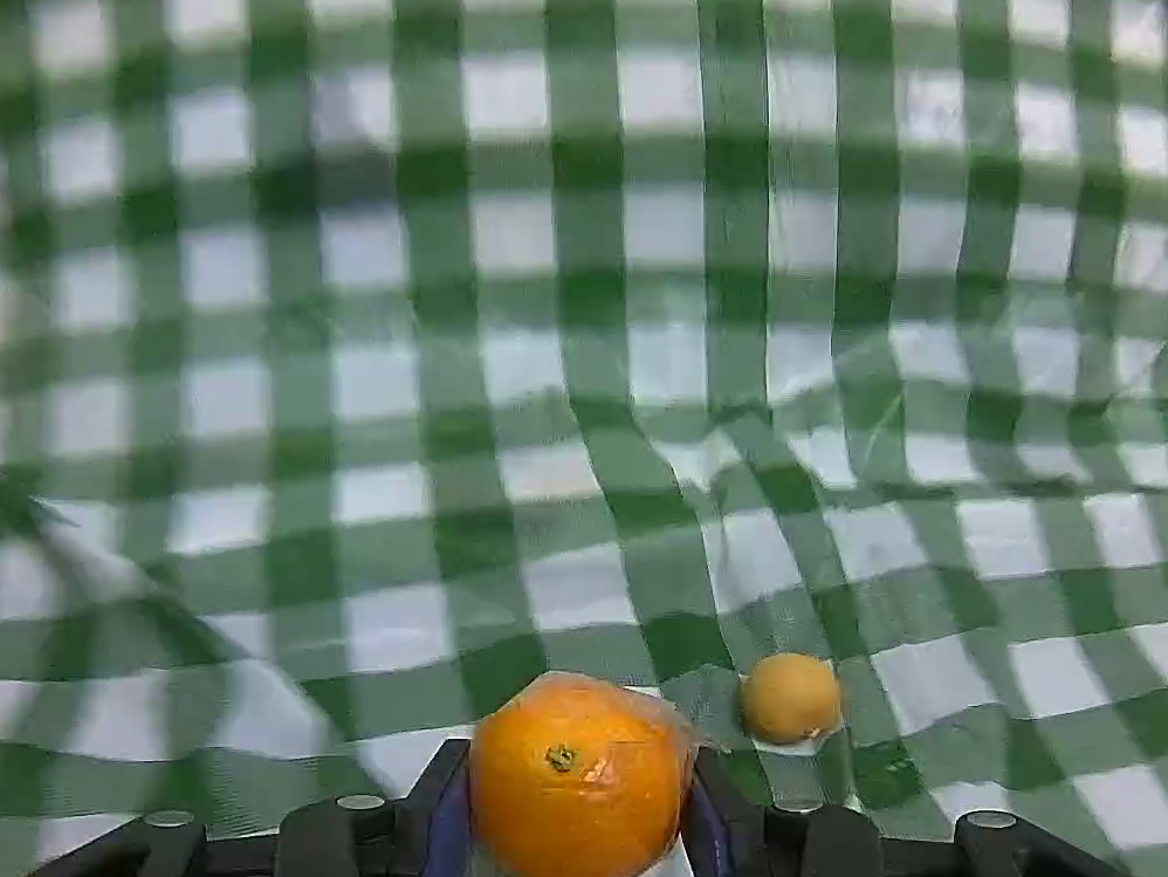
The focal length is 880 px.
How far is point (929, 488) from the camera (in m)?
0.320
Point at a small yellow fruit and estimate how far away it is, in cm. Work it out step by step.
Position in the image: (794, 697)
Endpoints: (741, 698), (840, 698)
Span in pixels = 840 - 741 = 99 px
Actual span ≈ 2.9 cm
Distance = focal length · actual span / span in pixels = 880 · 2.9 / 99 = 25.8 cm
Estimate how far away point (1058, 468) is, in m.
0.341
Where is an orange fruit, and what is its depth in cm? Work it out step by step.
Position in the image: (578, 771)
Endpoints: (471, 769), (680, 804)
Span in pixels = √((680 - 471)² + (804 - 769)²) = 212 px
Actual span ≈ 3.0 cm
Distance = focal length · actual span / span in pixels = 880 · 3.0 / 212 = 12.5 cm
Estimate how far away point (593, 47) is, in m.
0.305
